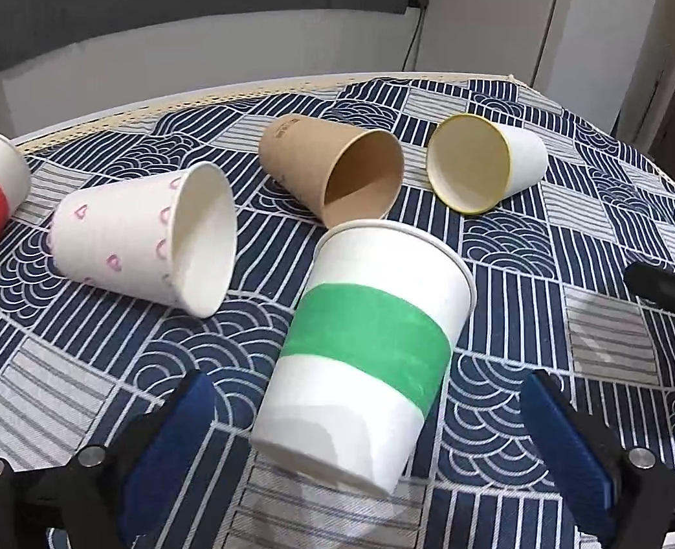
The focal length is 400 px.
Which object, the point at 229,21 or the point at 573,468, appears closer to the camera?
the point at 573,468

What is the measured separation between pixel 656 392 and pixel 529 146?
19.8cm

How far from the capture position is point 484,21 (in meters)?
0.834

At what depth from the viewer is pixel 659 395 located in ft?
0.581

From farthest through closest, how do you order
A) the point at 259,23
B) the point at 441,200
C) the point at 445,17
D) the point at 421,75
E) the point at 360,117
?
1. the point at 445,17
2. the point at 259,23
3. the point at 421,75
4. the point at 360,117
5. the point at 441,200

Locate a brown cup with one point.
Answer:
(331, 172)

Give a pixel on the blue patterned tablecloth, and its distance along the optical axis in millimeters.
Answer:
(529, 308), 222 millimeters

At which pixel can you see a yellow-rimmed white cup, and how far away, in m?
(486, 163), 0.258 m

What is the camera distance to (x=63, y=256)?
0.170 m

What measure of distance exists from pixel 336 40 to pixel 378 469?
1136 mm

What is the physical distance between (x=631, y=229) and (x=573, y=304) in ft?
0.516

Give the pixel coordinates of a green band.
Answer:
(367, 354)

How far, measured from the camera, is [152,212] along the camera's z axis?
15.4cm

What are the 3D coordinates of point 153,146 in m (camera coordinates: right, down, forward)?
(-0.170, -0.115, 0.322)

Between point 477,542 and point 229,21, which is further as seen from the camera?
point 229,21

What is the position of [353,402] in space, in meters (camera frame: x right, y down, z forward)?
(0.005, 0.038, 0.115)

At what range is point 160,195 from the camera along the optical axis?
15.6 cm

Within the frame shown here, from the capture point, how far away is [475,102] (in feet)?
1.437

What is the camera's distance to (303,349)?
0.430ft

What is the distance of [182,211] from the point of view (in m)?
0.185

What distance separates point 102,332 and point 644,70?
2.556m
